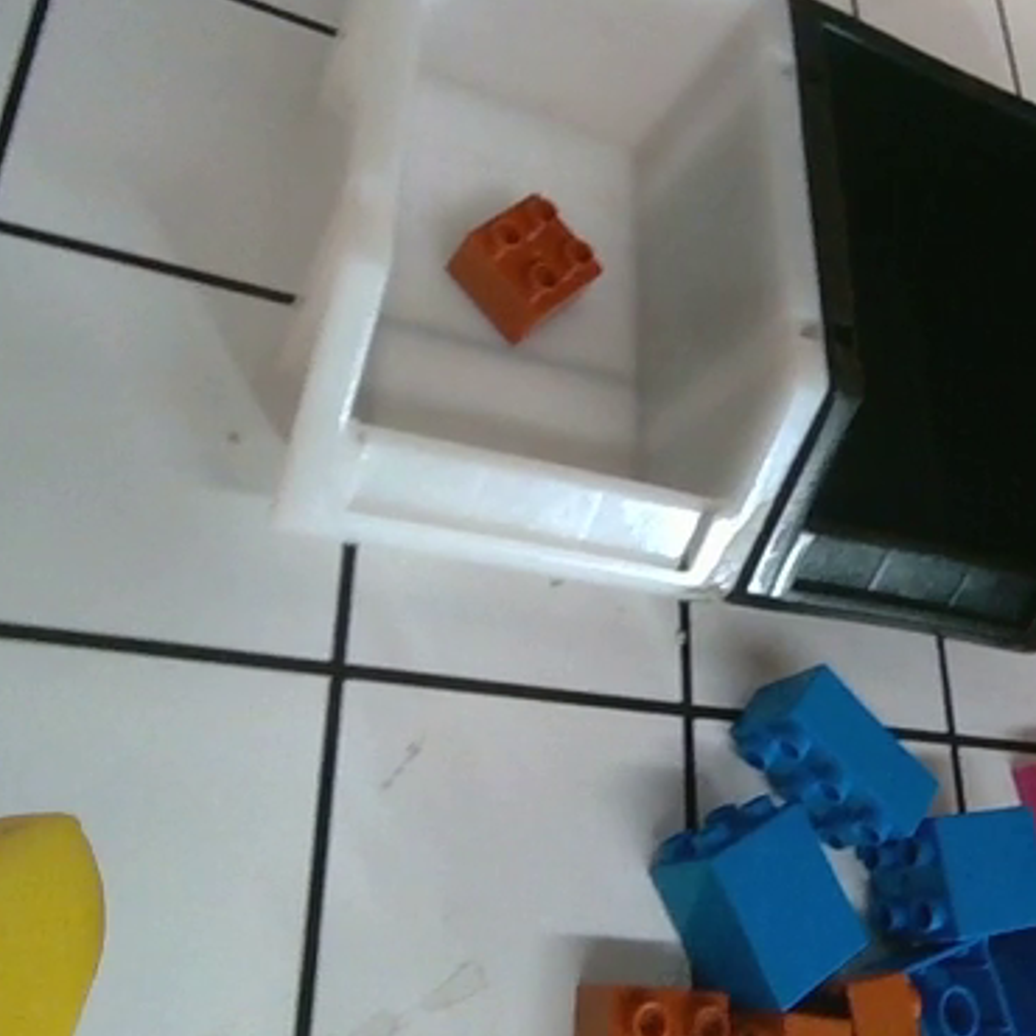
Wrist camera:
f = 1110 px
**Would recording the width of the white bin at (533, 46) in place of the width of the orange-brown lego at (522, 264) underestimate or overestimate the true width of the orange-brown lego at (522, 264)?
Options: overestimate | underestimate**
overestimate

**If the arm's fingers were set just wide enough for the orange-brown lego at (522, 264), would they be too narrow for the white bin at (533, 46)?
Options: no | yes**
yes

